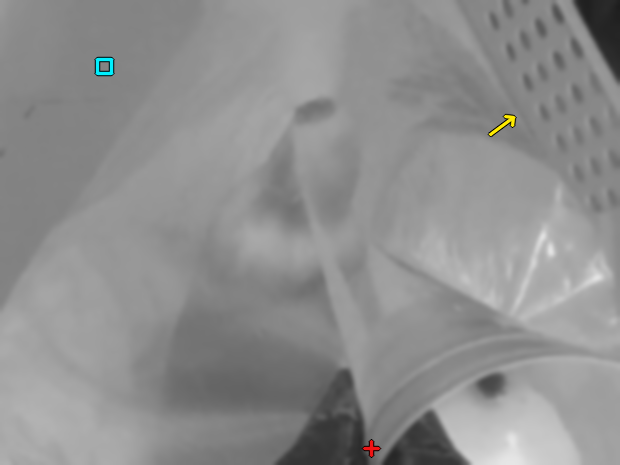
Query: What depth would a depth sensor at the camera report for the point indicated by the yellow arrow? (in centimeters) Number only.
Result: 42.3
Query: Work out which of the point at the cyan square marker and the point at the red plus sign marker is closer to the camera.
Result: point at the red plus sign marker
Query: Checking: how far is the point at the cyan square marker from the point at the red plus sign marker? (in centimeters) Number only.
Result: 31.5
